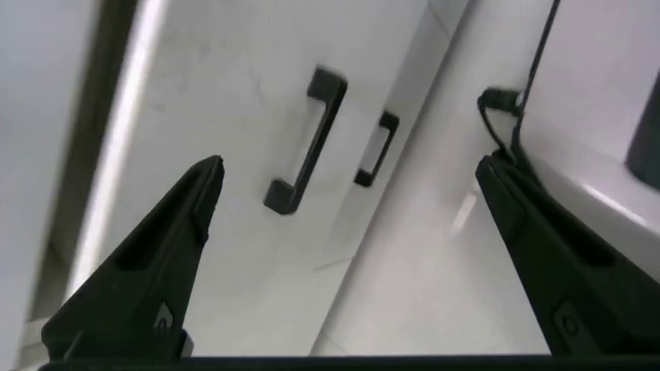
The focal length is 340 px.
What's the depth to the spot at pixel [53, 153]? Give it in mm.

166 mm from the camera.

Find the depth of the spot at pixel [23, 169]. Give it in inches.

Around 6.3 in.

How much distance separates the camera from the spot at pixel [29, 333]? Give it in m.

0.196 m from the camera.

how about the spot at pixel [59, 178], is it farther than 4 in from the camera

Yes.

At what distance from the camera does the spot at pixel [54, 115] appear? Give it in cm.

Depth: 16.0 cm.

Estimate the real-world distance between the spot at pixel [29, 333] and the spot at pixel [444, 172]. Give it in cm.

Approximately 54.8 cm.

